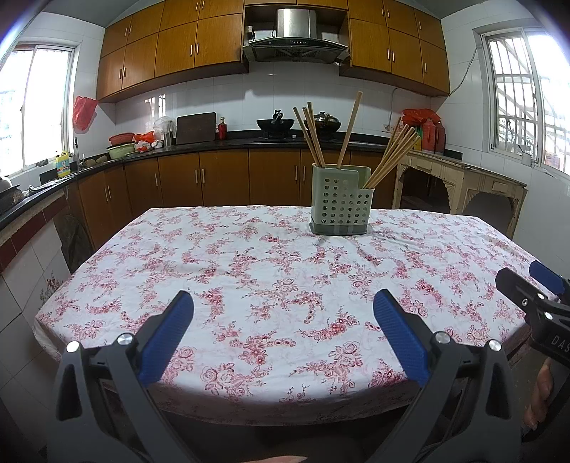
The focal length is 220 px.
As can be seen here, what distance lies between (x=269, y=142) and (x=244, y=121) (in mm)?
676

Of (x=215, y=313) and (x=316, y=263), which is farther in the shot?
(x=316, y=263)

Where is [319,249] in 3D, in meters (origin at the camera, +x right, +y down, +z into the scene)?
(0.067, 0.033, 0.417)

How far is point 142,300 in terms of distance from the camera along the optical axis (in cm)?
26.3

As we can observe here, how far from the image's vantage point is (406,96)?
5.850 ft

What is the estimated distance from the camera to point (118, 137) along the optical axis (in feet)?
5.210

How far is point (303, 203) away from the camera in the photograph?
1.722 metres

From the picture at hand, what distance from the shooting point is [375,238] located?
18.09 inches

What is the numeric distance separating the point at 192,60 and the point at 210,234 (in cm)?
182.1

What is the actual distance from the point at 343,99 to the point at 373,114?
35.0 cm

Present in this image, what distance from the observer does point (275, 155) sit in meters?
1.541

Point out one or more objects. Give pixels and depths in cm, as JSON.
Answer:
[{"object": "utensil holder", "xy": [340, 204], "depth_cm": 44.4}, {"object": "table", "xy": [249, 285], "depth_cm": 31.8}]

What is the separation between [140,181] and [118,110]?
127.4 centimetres

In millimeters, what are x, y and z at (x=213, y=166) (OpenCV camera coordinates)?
(-536, -502, 1557)

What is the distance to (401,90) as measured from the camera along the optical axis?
1.755 metres

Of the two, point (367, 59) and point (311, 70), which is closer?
point (367, 59)

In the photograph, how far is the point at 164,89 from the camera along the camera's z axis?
1713 mm

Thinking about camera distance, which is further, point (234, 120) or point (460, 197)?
point (234, 120)
